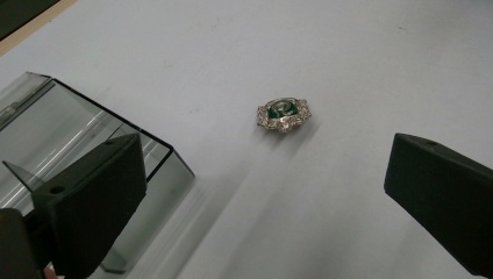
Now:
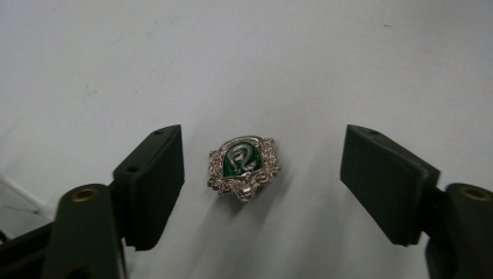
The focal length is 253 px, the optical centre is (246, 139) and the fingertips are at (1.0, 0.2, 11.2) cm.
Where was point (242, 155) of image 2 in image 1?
[282, 107]
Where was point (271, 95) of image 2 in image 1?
[306, 72]
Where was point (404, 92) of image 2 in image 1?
[409, 74]
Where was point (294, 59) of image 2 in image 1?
[325, 49]
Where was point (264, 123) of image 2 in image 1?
[299, 90]
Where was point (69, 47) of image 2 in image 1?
[149, 34]
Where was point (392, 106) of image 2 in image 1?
[399, 83]
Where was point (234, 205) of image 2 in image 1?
[275, 137]
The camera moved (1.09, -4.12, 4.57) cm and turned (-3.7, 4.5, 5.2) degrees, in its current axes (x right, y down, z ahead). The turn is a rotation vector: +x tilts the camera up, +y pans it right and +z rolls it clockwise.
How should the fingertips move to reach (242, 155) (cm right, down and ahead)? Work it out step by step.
In image 1: (282, 107)
Lens distortion: small
With the camera's turn undone = (282, 107) rotated by (3.7, -4.5, -5.2) degrees = (258, 88)
Shift in y = 88 − 155 = -67 px
Pixels from centre = 88 − 139 = -51 px
Depth = (focal length × move down − pixels from centre × move ahead) ÷ shift = (253 × (-4.12) − (-51) × 4.57) ÷ (-67) = (-1042.36 − (-233.07)) ÷ (-67) = -809.29 ÷ (-67) = 12.1 cm
Right of the camera = (x − centre x) × depth ÷ focal length = (242 − 246) × 12.1 ÷ 253 = -0.2 cm
Down from the camera = (y − centre y) × depth ÷ focal length = (155 − 139) × 12.1 ÷ 253 = 0.8 cm
Offset = (right, down, depth) − fingertips = (-0.2, 0.8, 12.1) − (1.0, 0.2, 11.2) = (-1.2, 0.6, 0.9) cm
Between the fingers? maybe
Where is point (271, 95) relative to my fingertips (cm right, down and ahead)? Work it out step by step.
In image 1: (306, 72)
Lens distortion: small
With the camera's turn undone = (306, 72) rotated by (3.7, -4.5, -5.2) degrees = (279, 51)
Shift in y = 51 − 95 = -44 px
Pixels from centre = 51 − 139 = -88 px
Depth = (focal length × move down − pixels from centre × move ahead) ÷ shift = (253 × (-4.12) − (-88) × 4.57) ÷ (-44) = (-1042.36 − (-402.16)) ÷ (-44) = -640.2 ÷ (-44) = 14.6 cm
Right of the camera = (x − centre x) × depth ÷ focal length = (271 − 246) × 14.6 ÷ 253 = 1.4 cm
Down from the camera = (y − centre y) × depth ÷ focal length = (95 − 139) × 14.6 ÷ 253 = -2.5 cm
Offset = (right, down, depth) − fingertips = (1.4, -2.5, 14.6) − (1.0, 0.2, 11.2) = (0.4, -2.7, 3.4) cm
Between the fingers? no
